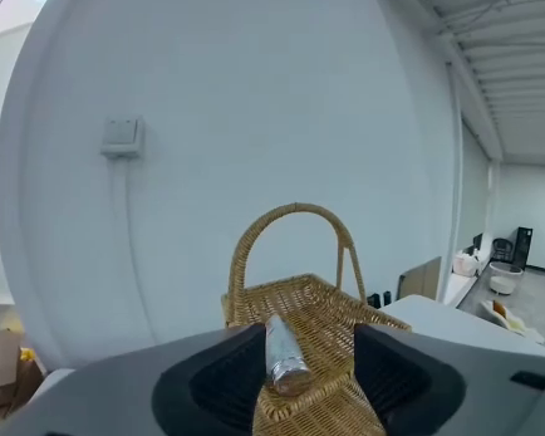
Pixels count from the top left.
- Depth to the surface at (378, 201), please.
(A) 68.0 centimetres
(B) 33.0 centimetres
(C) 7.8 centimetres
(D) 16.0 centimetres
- (A) 68.0 centimetres
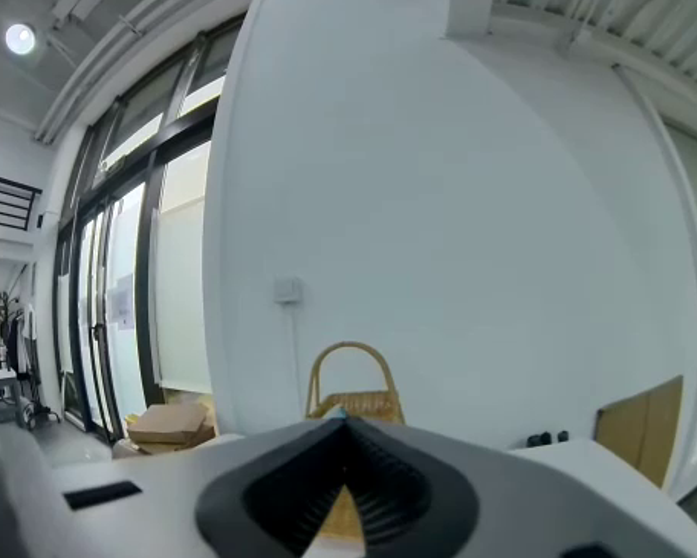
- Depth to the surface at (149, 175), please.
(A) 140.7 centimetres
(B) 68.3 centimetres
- (A) 140.7 centimetres
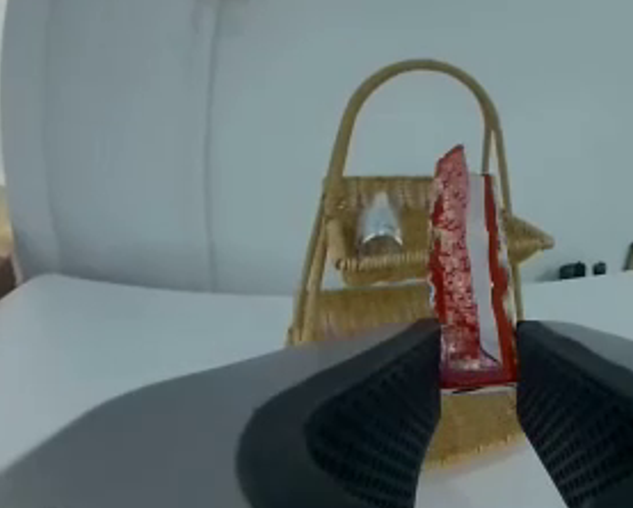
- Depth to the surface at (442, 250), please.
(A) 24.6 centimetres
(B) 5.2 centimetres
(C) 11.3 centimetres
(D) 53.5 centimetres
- (C) 11.3 centimetres
